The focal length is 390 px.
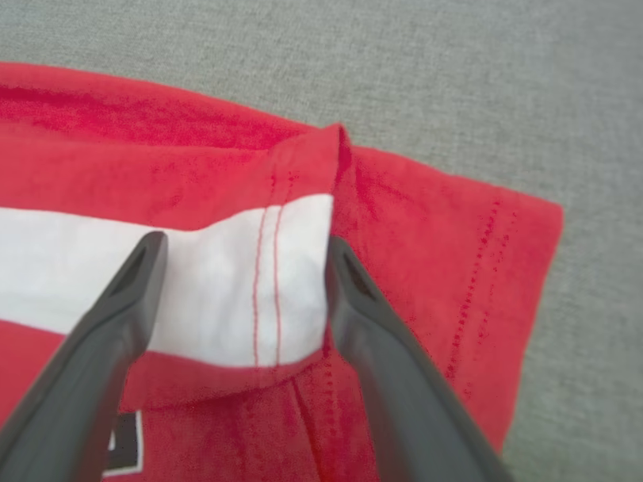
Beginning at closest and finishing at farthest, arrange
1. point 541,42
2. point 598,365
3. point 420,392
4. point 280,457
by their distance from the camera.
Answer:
1. point 420,392
2. point 280,457
3. point 598,365
4. point 541,42

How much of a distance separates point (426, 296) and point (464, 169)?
0.154ft

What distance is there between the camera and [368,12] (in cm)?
16.3

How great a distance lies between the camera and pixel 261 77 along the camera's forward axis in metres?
0.148

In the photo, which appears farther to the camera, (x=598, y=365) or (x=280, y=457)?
(x=598, y=365)

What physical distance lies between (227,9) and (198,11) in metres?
0.013

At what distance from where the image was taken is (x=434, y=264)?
0.117m

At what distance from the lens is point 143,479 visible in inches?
3.33

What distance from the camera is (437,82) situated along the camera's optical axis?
148mm

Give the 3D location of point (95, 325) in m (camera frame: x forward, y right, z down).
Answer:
(0.068, -0.043, 0.016)

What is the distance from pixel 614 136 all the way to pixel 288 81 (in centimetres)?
11.0

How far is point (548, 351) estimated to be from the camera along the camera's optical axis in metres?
0.116

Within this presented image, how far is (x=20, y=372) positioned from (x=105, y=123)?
87mm

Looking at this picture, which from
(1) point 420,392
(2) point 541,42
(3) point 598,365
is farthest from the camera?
(2) point 541,42

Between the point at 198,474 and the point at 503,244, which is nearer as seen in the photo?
the point at 198,474

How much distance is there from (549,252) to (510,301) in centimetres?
1.8

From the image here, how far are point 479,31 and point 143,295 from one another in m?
0.158

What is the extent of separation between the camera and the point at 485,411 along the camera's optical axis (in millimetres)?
106

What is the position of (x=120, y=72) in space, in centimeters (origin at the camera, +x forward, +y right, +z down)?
(14.9, -8.5, -7.2)

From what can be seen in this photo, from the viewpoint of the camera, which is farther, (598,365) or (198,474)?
(598,365)

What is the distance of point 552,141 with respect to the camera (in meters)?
0.139

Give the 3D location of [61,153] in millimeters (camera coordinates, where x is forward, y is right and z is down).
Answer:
(116, -87, -30)

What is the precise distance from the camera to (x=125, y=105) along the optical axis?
126 mm
